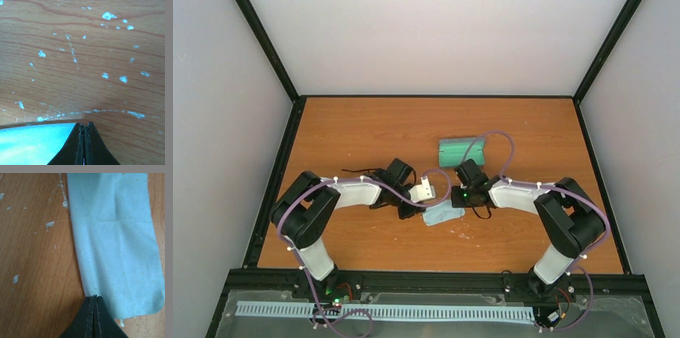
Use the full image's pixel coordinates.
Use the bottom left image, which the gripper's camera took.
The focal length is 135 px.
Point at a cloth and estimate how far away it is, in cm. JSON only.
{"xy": [116, 241], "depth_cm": 10.5}
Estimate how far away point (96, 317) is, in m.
0.076
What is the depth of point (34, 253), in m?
0.102
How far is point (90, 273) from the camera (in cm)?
10.1
